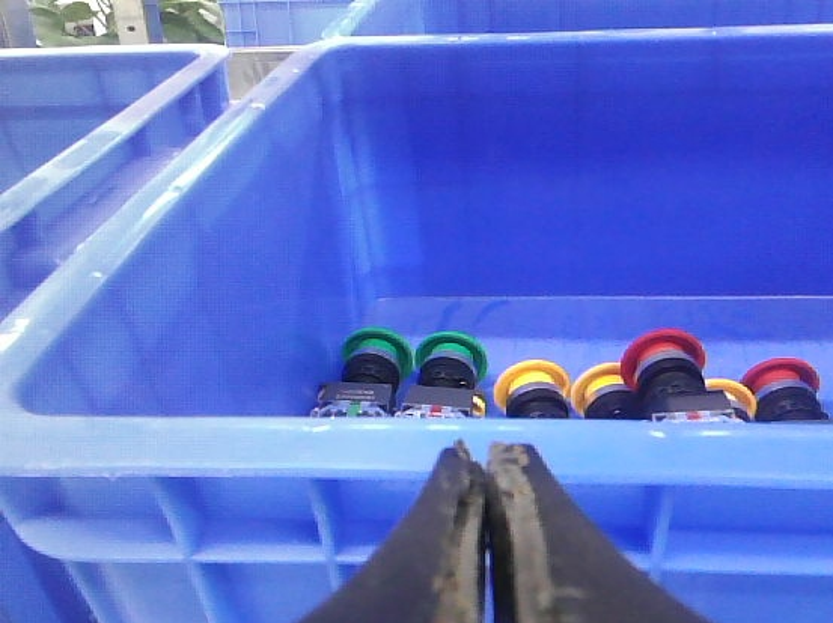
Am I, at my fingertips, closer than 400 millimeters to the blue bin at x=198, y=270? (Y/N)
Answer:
Y.
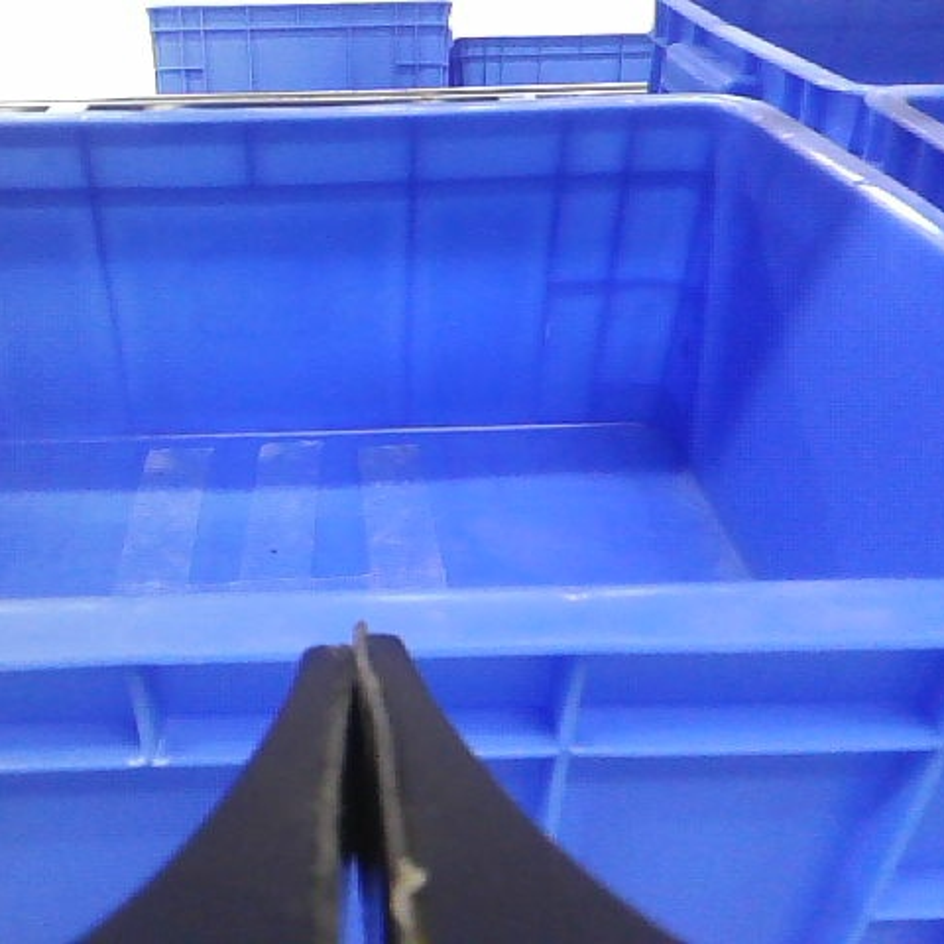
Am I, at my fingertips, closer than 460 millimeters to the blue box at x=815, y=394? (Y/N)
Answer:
Y.
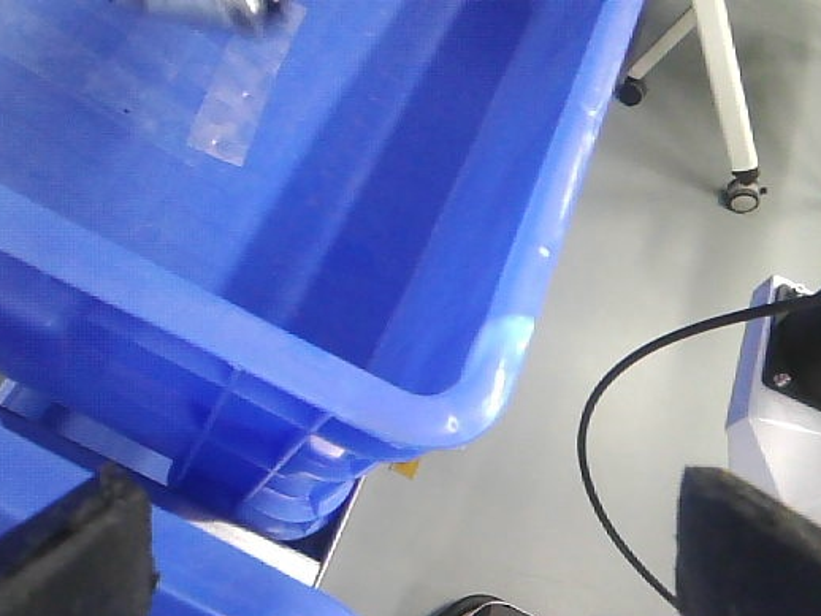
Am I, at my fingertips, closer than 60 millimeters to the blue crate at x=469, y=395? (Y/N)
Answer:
N.
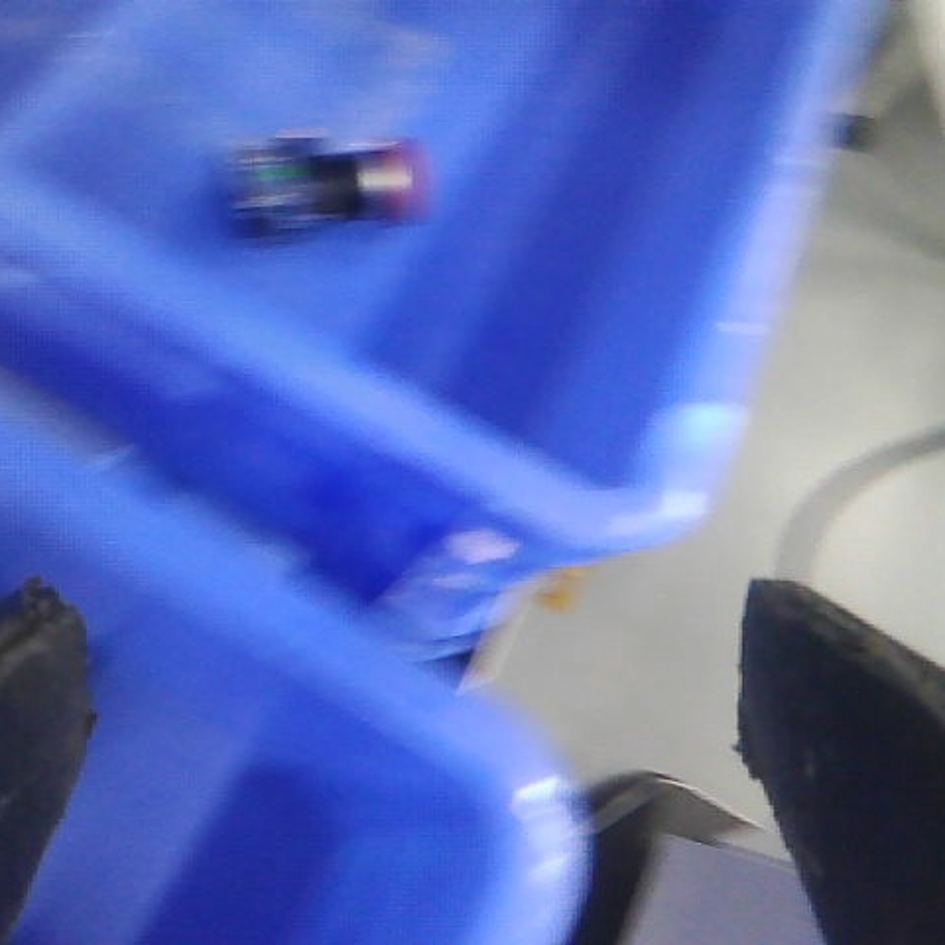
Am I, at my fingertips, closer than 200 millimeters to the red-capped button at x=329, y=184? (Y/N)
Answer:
N.
